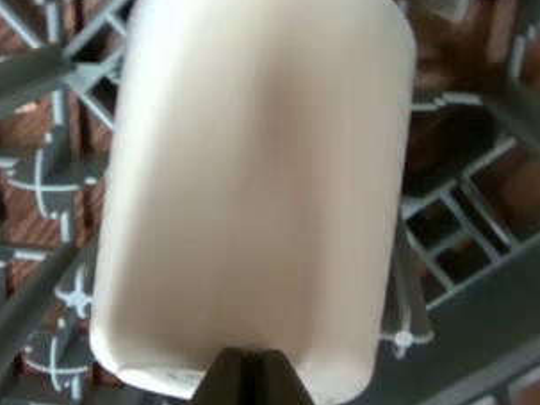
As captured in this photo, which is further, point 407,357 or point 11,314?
point 407,357

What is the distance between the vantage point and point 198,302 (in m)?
0.107

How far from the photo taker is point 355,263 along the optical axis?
4.46 inches

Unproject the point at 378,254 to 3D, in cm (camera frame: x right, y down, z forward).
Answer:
(2.2, 1.0, 11.9)

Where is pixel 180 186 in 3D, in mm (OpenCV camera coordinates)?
(-17, -3, 110)

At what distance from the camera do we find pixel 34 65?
0.554 ft

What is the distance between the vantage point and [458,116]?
0.631 ft

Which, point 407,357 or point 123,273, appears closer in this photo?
point 123,273

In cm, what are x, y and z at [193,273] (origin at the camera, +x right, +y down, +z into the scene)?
(-1.4, 1.3, 10.7)

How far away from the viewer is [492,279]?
204 mm

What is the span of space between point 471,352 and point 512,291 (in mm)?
25

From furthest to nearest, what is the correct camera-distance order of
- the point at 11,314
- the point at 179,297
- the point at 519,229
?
1. the point at 519,229
2. the point at 11,314
3. the point at 179,297

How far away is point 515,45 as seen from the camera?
0.176 metres

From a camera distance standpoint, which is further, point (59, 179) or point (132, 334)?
point (59, 179)

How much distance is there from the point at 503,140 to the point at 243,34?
11.1cm

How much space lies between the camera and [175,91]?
0.113m

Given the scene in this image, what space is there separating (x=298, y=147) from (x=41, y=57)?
0.349ft

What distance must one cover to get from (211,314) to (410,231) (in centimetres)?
11.5

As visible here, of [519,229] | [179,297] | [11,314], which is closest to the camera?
[179,297]

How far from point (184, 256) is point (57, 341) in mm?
133

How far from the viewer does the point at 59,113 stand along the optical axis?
0.197 meters

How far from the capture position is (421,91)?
0.616 feet

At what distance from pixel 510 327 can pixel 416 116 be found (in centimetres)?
7.2
